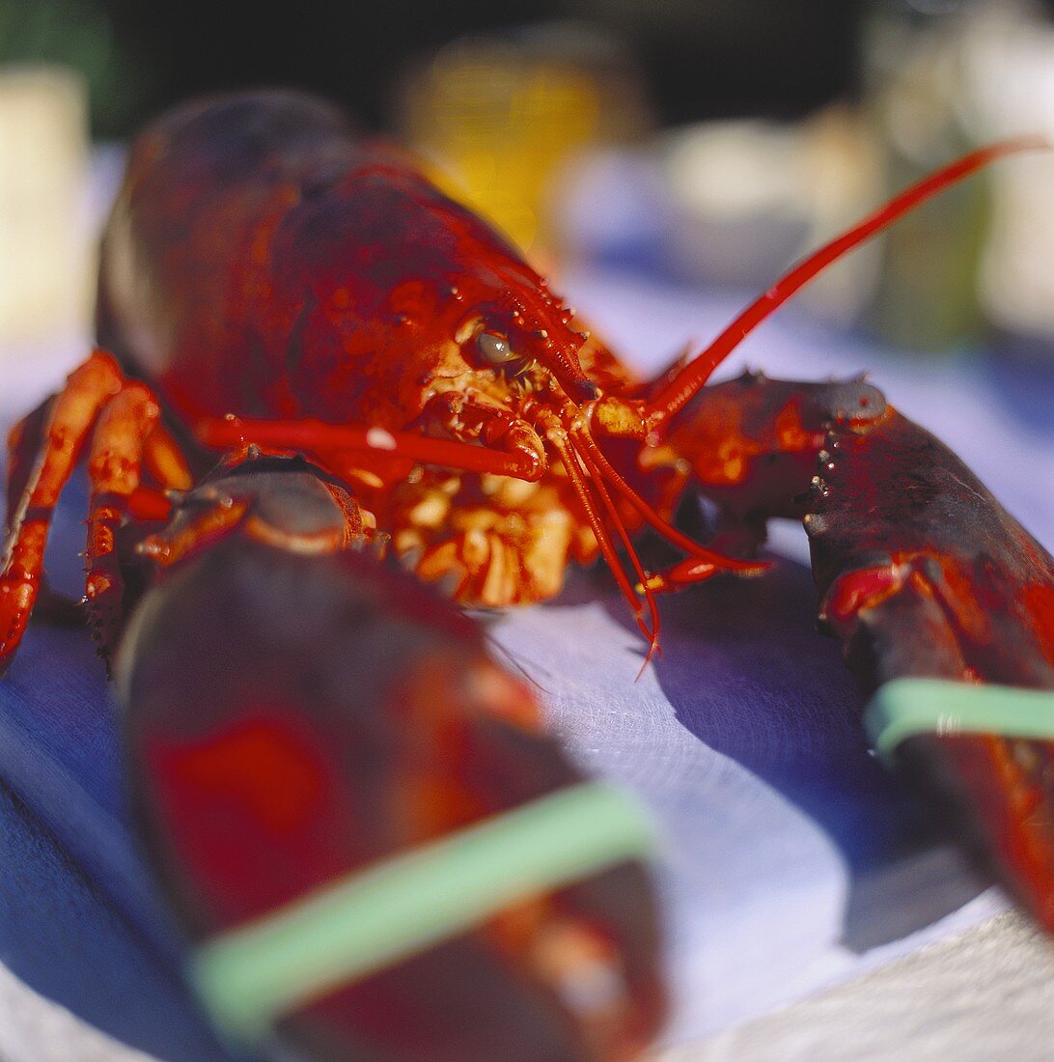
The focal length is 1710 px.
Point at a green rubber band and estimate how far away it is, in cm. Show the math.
Location: (410, 904)
Edges: (200, 996), (636, 805)
Span in pixels = √((636 - 200)² + (996 - 805)²) = 476 px
Physical span ≈ 7.5 cm
Distance from the camera = focal length · physical span / span in pixels = 1710 · 7.5 / 476 = 26.9 cm
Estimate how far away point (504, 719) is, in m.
0.285
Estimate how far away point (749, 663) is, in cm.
39.0
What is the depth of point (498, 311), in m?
0.386
